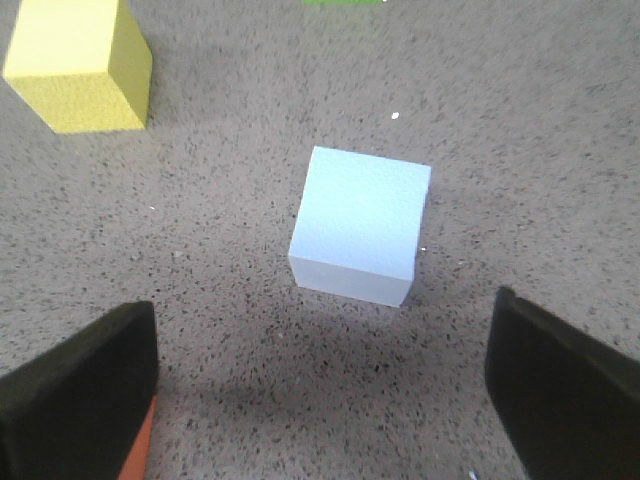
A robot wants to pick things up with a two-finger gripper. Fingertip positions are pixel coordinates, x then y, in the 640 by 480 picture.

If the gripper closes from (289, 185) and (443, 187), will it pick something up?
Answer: Yes

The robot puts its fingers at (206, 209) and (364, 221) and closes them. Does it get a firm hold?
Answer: No

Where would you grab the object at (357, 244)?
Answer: [[286, 218], [435, 247]]

